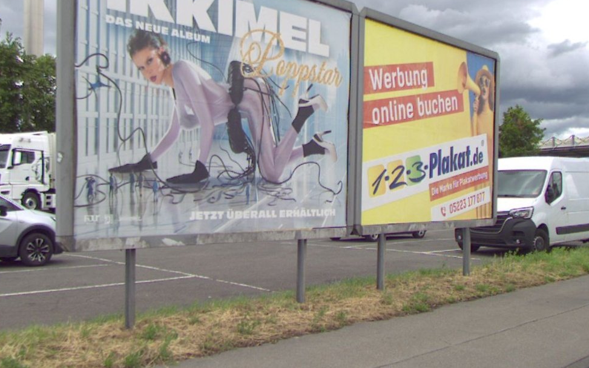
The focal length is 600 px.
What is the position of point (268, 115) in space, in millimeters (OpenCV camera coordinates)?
(-293, -715, 6529)

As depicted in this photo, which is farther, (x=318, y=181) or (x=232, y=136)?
(x=318, y=181)

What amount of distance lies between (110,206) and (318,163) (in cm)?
274

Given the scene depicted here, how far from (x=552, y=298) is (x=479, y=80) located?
3.46 metres

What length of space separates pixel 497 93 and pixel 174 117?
6.48 meters

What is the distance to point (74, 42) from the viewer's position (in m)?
4.86

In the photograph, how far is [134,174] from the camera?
5.35 meters

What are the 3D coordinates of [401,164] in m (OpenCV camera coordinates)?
(1.43, -0.25, 8.30)

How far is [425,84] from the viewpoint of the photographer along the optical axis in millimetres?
8702

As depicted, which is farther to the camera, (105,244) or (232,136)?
(232,136)

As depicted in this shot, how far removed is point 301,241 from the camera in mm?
7051

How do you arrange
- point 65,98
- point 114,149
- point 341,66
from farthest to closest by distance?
1. point 341,66
2. point 114,149
3. point 65,98

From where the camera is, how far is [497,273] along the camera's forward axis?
976 centimetres

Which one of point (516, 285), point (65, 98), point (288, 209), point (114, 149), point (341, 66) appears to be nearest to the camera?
point (65, 98)

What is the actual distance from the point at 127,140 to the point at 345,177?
3.05 metres

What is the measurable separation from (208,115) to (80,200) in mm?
1587

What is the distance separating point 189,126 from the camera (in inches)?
229

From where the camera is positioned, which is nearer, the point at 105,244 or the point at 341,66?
the point at 105,244

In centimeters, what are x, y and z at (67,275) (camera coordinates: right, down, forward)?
(-383, 149, 980)

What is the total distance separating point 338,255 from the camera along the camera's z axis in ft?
45.6

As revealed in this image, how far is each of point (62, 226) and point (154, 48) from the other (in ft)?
5.92

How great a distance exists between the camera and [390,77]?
8.09m

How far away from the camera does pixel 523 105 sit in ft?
264
